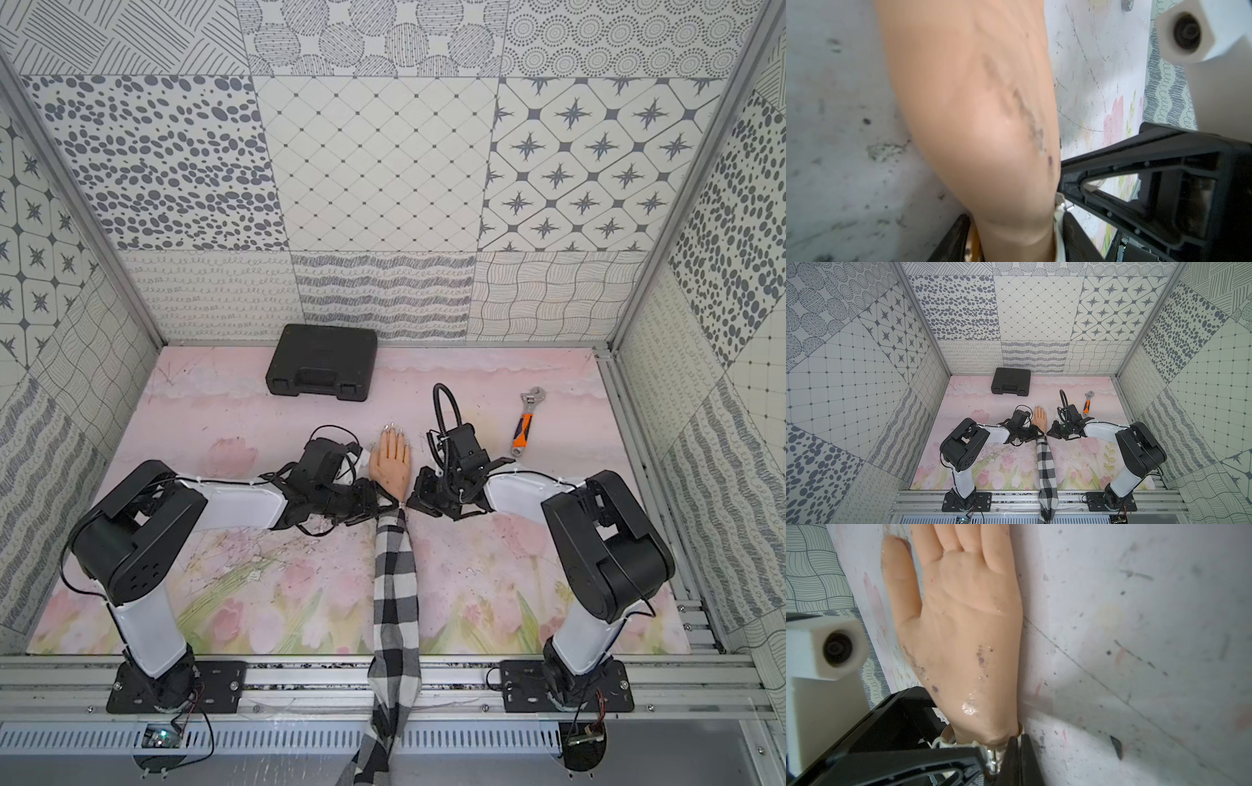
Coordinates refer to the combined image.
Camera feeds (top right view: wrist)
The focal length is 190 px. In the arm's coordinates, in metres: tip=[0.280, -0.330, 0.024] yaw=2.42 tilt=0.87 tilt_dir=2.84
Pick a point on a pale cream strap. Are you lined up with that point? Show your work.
Pale cream strap: pixel (1060, 257)
Going straight down, the gripper lands at: (997, 213)
Gap right in the picture ≈ -0.004 m
Gap up in the picture ≈ 0.003 m
Picture right, in the arm's axes = (cos(yaw), sin(yaw)) = (cos(2.42), sin(2.42)) = (-0.751, 0.661)
Picture up, in the arm's axes = (-sin(yaw), cos(yaw)) = (-0.661, -0.751)
Move = gap right × picture right + gap up × picture up = -0.004 × (-0.751, 0.661) + 0.003 × (-0.661, -0.751) = (0.001, -0.005) m
New position = tip + move = (0.280, -0.330) + (0.001, -0.005) = (0.281, -0.335) m
Length of the move = √(0.001² + (-0.005)²) = 0.005 m
Lined up (within 0.02 m)? 0.005 < 0.02, so yes
